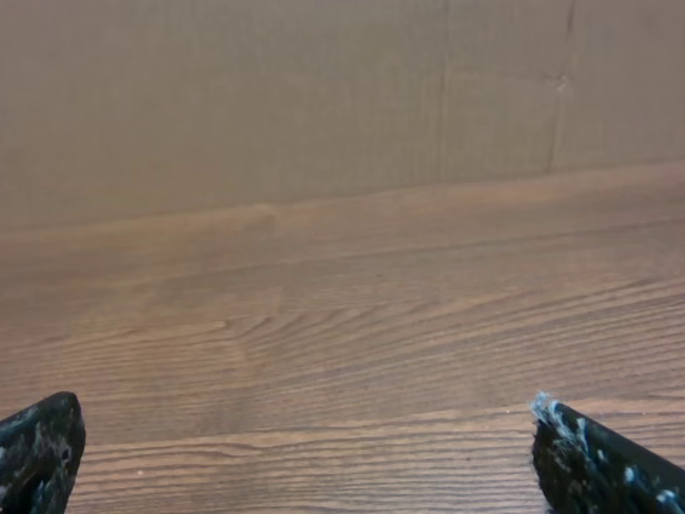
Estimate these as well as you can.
### I need to know if the brown cardboard wall at (287, 100) is closer than 80 centimeters to the camera. True or false?
True

### Which is the more faraway one, the point at (256, 339) or the point at (321, 266)?
The point at (321, 266)

### Report the depth value at the point at (231, 321). No need to be exact.
40 centimeters

### What is the direct line distance between the point at (231, 321) and the point at (618, 80)? No need to be exact.
54 centimeters

